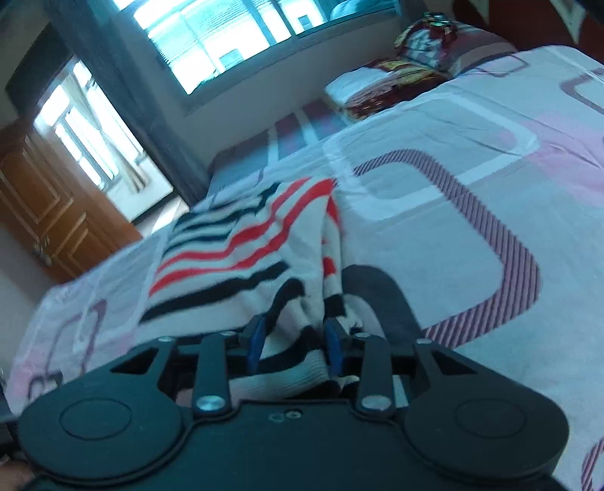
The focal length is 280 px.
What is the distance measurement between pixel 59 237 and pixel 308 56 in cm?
209.8

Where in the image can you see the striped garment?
(242, 242)

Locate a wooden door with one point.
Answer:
(38, 208)

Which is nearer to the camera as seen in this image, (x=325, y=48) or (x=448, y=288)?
(x=448, y=288)

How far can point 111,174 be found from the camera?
3.149 metres

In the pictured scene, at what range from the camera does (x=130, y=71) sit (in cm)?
124.4

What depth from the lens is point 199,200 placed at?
5.926 ft

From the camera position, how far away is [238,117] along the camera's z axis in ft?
5.440

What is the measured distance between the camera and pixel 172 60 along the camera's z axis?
55.37 inches

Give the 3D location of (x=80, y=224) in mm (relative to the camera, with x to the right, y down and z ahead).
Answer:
(-1647, -261, 1659)

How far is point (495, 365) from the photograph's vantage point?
0.132m

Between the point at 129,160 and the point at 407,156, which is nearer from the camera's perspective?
the point at 407,156

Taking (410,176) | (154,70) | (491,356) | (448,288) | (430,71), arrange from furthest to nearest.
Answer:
(154,70)
(430,71)
(410,176)
(448,288)
(491,356)

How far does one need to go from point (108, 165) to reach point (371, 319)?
4038 millimetres

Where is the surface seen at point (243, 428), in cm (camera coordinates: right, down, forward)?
(-1.1, 3.7, 5.2)

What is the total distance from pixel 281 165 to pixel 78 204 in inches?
83.05

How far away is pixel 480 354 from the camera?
5.57 inches

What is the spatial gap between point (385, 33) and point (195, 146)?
60.41 inches

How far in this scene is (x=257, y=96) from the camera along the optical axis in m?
1.597
